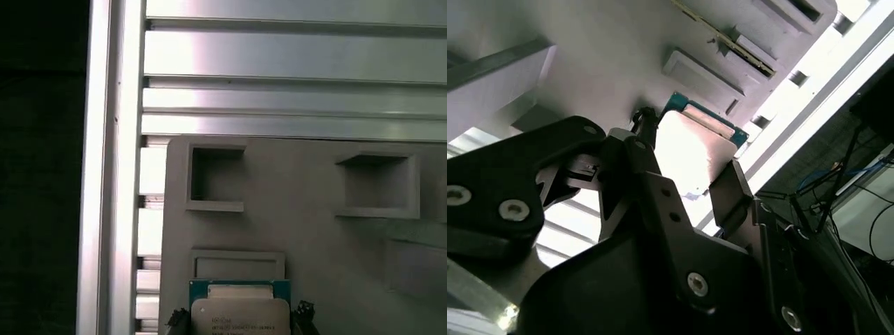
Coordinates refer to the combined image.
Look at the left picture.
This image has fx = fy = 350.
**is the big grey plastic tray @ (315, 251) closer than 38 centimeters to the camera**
Yes.

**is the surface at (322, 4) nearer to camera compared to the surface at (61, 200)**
Yes.

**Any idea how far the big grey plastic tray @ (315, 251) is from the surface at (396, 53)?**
About 14.5 centimeters.

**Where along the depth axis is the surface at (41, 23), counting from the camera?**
About 109.7 centimeters.

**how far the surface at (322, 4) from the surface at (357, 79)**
About 5.7 centimeters.

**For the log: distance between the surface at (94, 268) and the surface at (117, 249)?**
About 1.9 centimeters.

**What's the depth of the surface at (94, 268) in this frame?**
About 21.9 centimeters.

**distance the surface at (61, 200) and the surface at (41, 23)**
About 56.1 centimeters.

